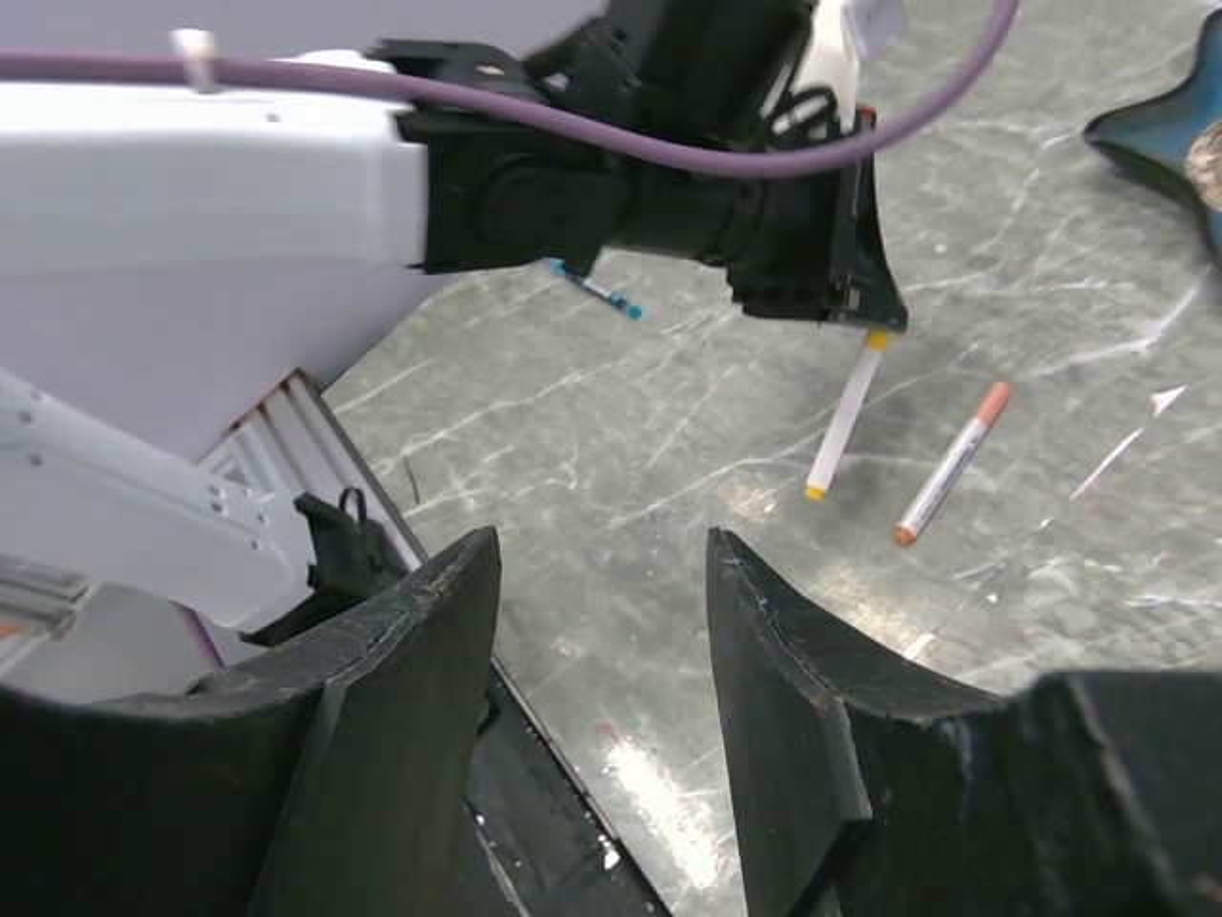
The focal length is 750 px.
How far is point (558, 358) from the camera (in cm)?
61.2
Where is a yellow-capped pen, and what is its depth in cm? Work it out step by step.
Pixel: (842, 421)
Opposite edges: (811, 497), (880, 331)
Size in the image = sqrt((880 - 811)**2 + (497 - 331)**2) = 180 px
Physical size ~ 10.4 cm
Distance from the camera = focal length * physical size / size in the image = 750 * 10.4 / 180 = 43.3 cm
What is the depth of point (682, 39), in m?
0.26
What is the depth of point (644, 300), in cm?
60.8
